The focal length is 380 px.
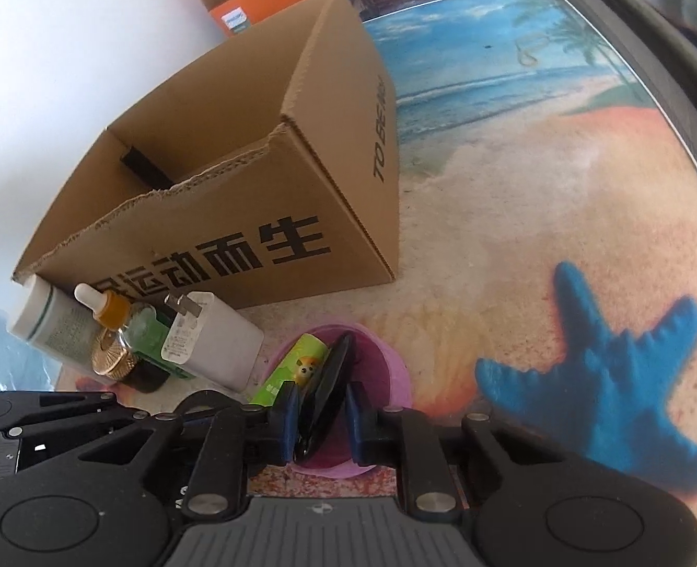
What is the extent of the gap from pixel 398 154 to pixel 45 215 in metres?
0.32

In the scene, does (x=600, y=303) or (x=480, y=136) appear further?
(x=480, y=136)

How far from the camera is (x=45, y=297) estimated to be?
21.9 centimetres

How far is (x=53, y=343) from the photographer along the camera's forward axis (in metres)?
0.23

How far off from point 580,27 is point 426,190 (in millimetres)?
257

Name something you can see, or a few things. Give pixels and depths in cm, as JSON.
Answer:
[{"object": "white bottle", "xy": [51, 323], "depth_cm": 22.1}, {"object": "green tube", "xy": [291, 367], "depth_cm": 15.1}, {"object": "white charger", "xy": [216, 349], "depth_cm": 19.7}, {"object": "pink cup", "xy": [380, 365], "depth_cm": 15.0}, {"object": "open cardboard box", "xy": [242, 192], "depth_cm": 15.2}]

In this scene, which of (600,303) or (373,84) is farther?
(373,84)

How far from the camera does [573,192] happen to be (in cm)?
18.7

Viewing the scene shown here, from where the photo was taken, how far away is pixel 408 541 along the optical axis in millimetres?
47

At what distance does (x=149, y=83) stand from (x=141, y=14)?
0.28m

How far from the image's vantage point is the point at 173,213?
0.17 m

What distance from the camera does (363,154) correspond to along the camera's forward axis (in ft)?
0.64

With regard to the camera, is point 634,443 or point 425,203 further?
point 425,203

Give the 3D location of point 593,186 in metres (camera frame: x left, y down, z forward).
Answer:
(-0.138, -0.055, 0.183)

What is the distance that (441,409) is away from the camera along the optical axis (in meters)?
0.16

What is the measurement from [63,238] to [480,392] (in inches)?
14.44

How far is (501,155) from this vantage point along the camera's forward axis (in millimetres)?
224

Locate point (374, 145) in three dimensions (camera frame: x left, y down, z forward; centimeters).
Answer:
(-1.6, -8.0, 21.7)
